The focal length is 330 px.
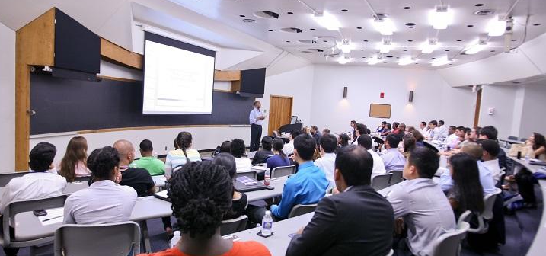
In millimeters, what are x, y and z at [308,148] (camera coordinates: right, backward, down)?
(348, -3217, 196)

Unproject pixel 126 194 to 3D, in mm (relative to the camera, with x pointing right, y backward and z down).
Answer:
(-1054, -2383, 478)

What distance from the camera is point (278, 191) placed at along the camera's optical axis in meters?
3.56

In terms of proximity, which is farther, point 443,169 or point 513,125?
point 513,125

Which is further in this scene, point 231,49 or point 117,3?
point 231,49

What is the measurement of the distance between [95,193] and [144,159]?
1.97m

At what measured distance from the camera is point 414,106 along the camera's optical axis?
635 inches

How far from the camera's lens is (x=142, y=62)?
8.14 m

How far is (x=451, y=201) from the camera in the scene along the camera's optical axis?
3.13m

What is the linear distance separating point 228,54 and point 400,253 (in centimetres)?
1036

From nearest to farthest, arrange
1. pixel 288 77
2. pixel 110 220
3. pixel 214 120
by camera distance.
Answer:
pixel 110 220 → pixel 214 120 → pixel 288 77

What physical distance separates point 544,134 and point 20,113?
626 inches

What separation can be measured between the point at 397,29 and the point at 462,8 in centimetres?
217

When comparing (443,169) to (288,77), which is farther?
(288,77)

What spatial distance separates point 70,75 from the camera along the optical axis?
574 cm

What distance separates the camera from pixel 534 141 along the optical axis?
6884mm

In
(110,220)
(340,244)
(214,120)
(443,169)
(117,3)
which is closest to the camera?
(340,244)

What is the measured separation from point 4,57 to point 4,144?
1.32 metres

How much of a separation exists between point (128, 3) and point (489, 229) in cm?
739

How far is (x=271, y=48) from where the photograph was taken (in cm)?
1224

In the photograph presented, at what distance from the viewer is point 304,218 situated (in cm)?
265

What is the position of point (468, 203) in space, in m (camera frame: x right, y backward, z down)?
(1.81, -3.05, 0.69)

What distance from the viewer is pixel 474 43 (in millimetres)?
9600
